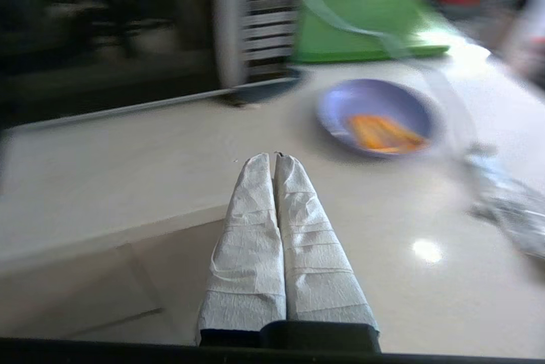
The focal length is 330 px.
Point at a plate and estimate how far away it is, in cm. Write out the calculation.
Location: (356, 99)
Edge pixels: (318, 118), (433, 118)
Size in pixels = 433 - 318 = 115 px
Real size ~ 19.5 cm
Depth = focal length * real size / size in pixels = 330 * 19.5 / 115 = 56.0 cm
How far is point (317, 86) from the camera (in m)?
0.636
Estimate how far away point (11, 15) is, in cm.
40.6
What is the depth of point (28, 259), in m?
0.421
